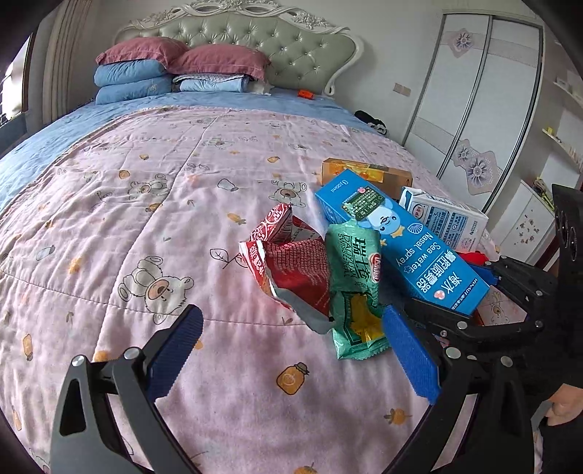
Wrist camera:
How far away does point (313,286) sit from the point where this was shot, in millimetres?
Estimated at 119 millimetres.
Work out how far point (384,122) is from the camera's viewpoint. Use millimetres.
Roughly 1826 millimetres from the viewpoint.
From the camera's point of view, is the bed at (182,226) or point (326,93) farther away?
The farther one is point (326,93).
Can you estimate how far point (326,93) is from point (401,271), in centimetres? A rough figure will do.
185 centimetres
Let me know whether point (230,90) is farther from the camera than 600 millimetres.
Yes
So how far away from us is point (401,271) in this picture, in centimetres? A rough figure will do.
It's roughly 15 centimetres from the lens.
